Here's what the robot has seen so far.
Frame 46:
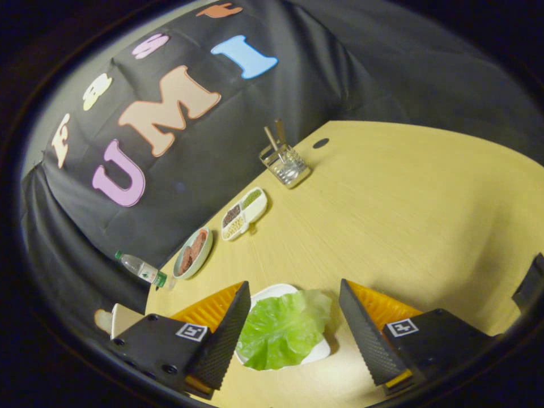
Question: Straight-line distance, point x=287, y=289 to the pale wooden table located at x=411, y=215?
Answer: Looks like 7.5 inches.

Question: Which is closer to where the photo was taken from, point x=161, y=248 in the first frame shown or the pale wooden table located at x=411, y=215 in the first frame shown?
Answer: It looks like the pale wooden table located at x=411, y=215 in the first frame shown is nearer.

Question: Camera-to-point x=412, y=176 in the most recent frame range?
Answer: Estimated at 8.4 inches.

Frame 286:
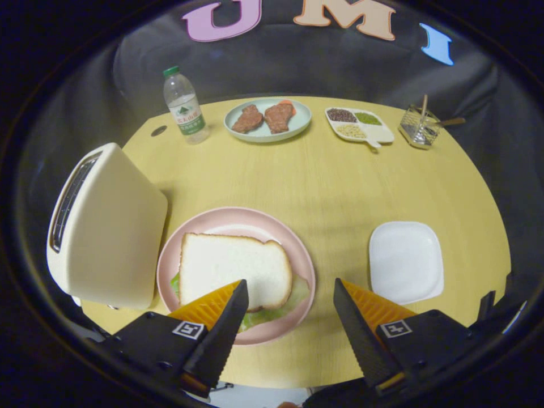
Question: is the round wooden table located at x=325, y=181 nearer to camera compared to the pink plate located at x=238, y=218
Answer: No.

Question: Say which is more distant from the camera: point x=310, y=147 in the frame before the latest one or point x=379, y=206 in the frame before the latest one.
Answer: Probably point x=310, y=147 in the frame before the latest one.

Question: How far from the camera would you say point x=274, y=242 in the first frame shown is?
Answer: I'd estimate 13.0 inches.

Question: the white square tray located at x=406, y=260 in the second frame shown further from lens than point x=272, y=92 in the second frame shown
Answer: No.

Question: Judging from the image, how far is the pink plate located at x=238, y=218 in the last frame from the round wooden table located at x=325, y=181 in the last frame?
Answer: Roughly 6.3 inches.

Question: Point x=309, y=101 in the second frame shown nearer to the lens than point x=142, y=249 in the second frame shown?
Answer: No.

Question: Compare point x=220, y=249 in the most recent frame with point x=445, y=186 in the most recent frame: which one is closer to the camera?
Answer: It's point x=220, y=249 in the most recent frame.

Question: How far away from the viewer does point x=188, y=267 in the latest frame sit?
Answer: Depth: 8.3 inches.

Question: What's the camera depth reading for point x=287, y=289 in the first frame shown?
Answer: About 8.6 inches.

